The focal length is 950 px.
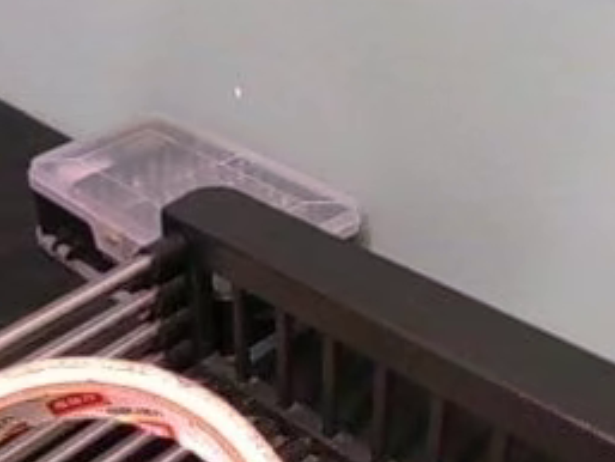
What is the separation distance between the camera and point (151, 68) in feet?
1.771

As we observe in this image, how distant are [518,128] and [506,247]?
5.5 cm

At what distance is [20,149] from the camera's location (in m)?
0.608

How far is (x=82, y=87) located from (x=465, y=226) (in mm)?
300

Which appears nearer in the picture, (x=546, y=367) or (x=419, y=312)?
(x=546, y=367)

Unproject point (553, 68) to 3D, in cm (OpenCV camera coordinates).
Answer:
(9.1, -6.0, 35.4)

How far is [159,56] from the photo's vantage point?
1.738ft

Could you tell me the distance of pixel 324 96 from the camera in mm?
447

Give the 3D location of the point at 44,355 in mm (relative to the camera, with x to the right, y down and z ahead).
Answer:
(-93, 44, 329)

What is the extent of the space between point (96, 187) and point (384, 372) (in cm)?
19.8

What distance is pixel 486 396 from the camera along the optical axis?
0.282 metres

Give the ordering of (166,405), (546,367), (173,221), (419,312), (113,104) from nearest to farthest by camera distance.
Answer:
(166,405) → (546,367) → (419,312) → (173,221) → (113,104)

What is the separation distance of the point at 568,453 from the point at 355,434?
0.351ft

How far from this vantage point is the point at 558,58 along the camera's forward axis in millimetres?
351

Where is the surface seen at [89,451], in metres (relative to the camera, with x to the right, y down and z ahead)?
(-0.085, 0.085, 0.361)

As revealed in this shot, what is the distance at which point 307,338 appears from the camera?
398mm

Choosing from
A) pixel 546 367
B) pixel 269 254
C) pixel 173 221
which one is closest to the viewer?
pixel 546 367

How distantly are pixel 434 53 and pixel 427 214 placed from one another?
7.5 centimetres

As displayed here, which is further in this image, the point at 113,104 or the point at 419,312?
the point at 113,104

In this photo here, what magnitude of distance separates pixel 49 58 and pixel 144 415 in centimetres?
47.9

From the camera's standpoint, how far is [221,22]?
0.481 metres

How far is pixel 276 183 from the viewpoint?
45.8cm
